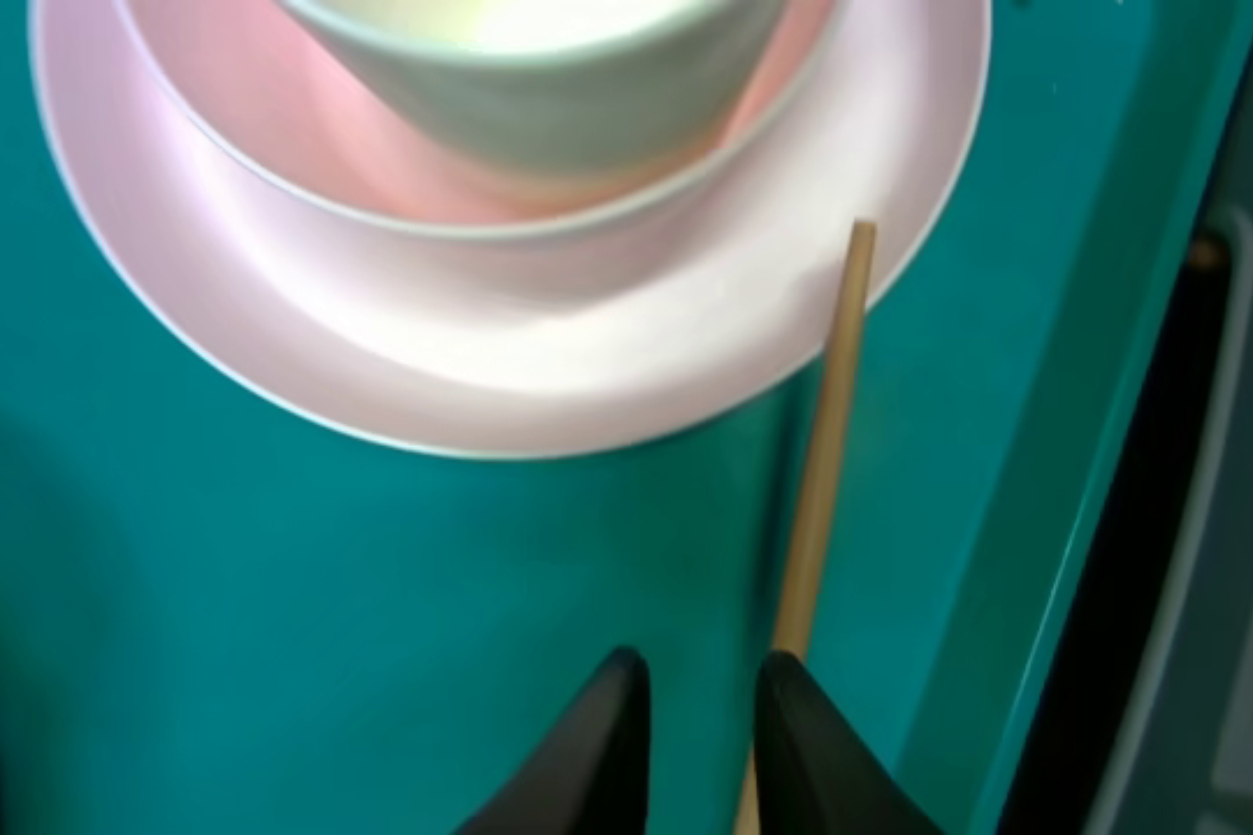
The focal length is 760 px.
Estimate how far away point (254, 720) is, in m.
0.15
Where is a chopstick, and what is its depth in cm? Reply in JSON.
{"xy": [820, 441], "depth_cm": 13.5}
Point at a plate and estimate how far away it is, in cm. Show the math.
Position in the image: (546, 349)
Opposite edges: (89, 229), (929, 229)
Span in pixels = 929 − 89 = 840 px
True span ≈ 15.7 cm
Depth = focal length × true span ÷ span in pixels = 760 × 15.7 ÷ 840 = 14.2 cm
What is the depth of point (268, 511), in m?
0.15
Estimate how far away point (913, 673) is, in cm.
15.4
